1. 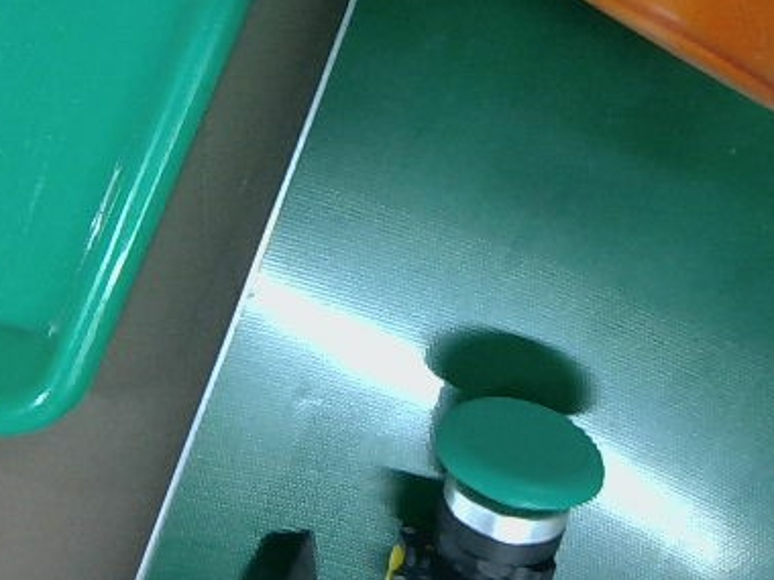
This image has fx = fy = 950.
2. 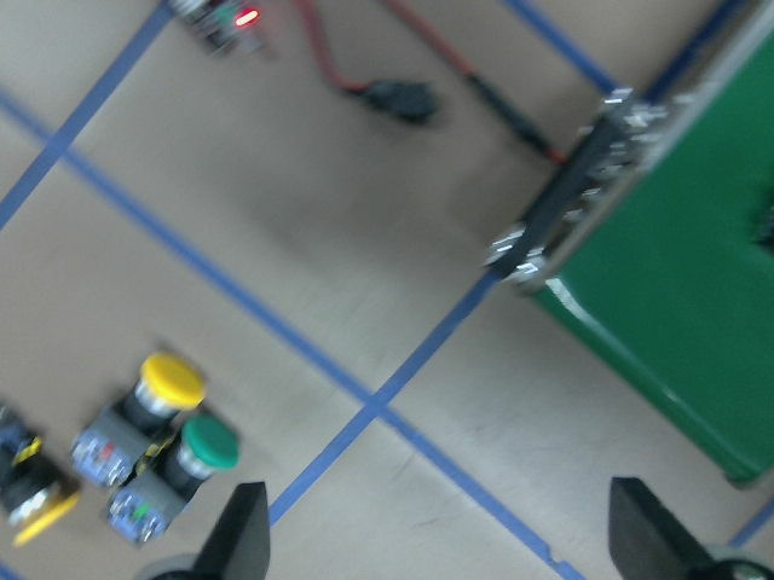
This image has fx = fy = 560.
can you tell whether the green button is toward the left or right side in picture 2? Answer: left
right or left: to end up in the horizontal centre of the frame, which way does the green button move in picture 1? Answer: left
